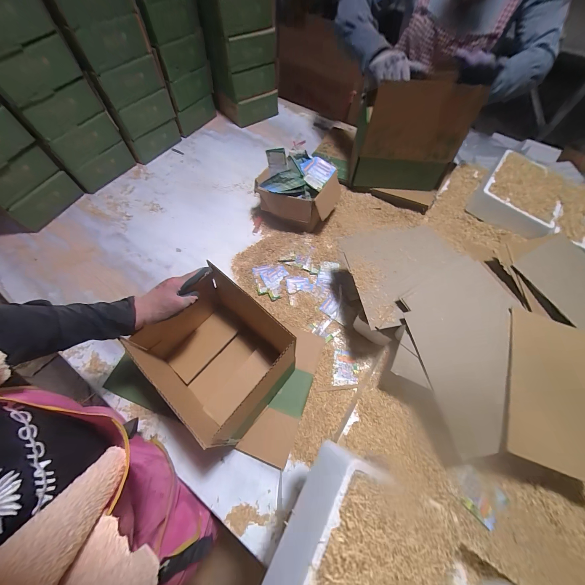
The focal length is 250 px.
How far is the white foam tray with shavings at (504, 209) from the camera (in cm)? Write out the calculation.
Endpoints: (506, 151), (548, 235)
Physical span: about 26.2 cm
Span in pixels = sqrt((548 - 506)^2 + (235 - 151)^2) = 94 px
Depth = focal length * physical span / span in pixels = 250 * 26.2 / 94 = 69.7 cm
